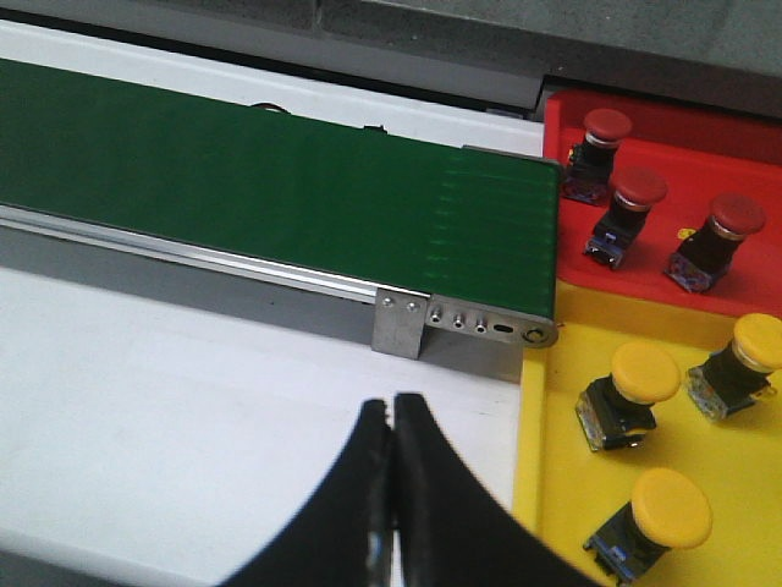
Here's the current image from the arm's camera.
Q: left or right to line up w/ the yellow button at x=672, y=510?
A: right
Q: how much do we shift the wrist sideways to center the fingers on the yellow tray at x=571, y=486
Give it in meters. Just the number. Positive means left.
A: -0.107
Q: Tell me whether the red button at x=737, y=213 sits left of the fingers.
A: nope
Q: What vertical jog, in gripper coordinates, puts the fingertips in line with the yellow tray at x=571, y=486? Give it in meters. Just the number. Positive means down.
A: 0.176
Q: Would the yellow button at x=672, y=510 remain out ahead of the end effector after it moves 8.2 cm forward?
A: yep
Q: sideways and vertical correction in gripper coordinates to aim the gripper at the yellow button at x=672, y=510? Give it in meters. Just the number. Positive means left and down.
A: -0.131, 0.132
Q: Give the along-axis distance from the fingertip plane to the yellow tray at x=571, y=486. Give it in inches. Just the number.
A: 8.0
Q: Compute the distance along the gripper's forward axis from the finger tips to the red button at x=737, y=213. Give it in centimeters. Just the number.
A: 31.3
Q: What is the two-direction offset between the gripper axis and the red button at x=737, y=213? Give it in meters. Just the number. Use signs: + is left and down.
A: -0.237, 0.034
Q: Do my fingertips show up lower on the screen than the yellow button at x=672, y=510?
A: nope
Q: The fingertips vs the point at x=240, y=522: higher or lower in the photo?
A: higher
